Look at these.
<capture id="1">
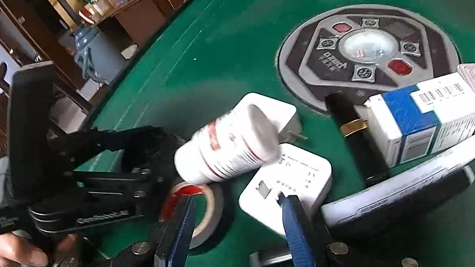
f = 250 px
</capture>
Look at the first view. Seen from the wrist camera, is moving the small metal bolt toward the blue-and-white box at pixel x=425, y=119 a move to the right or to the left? Right
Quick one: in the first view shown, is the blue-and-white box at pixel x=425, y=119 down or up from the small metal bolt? Up
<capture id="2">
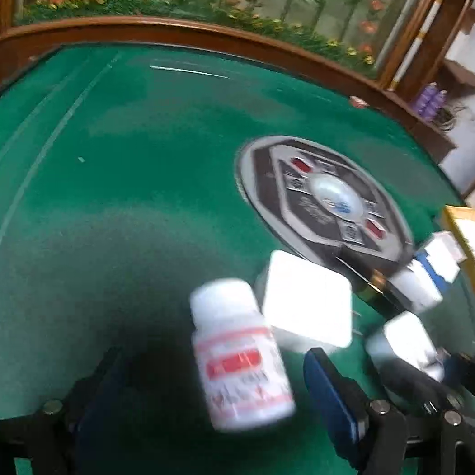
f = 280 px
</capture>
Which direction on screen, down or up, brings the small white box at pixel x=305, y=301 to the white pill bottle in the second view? Down
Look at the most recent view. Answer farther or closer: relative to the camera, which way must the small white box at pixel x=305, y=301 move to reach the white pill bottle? Closer
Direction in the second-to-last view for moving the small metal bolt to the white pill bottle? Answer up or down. Up
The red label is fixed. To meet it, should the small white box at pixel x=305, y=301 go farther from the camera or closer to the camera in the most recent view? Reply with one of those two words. Closer
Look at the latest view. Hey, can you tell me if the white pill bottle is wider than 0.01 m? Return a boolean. True
